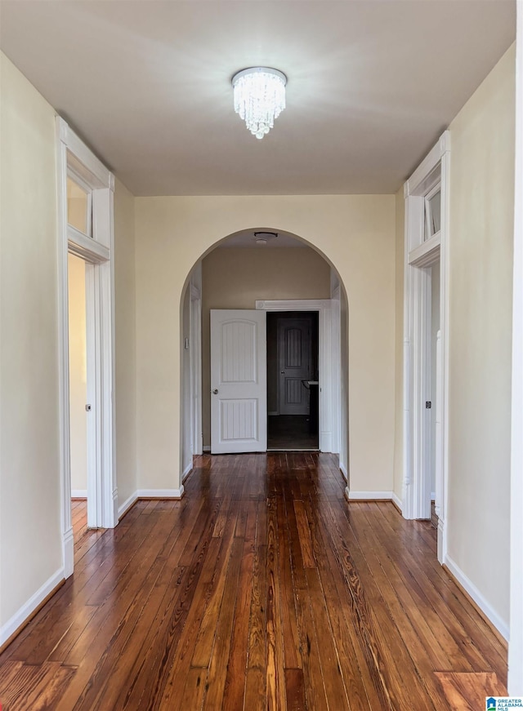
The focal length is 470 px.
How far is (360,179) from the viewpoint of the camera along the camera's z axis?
3975 mm

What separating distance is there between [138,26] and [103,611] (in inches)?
113

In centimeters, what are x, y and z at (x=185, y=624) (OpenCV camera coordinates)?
(-39, 136, 239)

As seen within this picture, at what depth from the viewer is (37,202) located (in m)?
2.58

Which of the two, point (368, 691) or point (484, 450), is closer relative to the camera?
point (368, 691)

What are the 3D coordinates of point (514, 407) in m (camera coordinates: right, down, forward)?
(0.95, 0.20, 1.79)

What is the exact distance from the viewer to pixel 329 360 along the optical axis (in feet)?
20.6

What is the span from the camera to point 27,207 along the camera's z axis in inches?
96.9

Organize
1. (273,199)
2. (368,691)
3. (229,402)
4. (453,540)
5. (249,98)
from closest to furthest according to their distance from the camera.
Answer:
(368,691) < (249,98) < (453,540) < (273,199) < (229,402)

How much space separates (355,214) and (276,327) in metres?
6.19

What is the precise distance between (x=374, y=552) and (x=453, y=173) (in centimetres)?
256

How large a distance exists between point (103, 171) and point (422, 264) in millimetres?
2619

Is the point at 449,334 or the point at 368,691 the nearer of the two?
the point at 368,691

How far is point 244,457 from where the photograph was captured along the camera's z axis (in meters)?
6.26

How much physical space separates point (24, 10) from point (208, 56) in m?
0.80

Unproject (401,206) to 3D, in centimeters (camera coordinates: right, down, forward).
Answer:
(124, -131, 417)

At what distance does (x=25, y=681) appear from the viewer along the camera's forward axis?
1.97 m

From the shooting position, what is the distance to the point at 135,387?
4492mm

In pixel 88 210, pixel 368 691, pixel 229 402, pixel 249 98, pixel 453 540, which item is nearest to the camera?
pixel 368 691

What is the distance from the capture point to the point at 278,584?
2795mm

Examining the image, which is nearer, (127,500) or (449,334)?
(449,334)

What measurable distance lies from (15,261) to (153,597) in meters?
1.95

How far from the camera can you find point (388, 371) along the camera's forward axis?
4.44 m
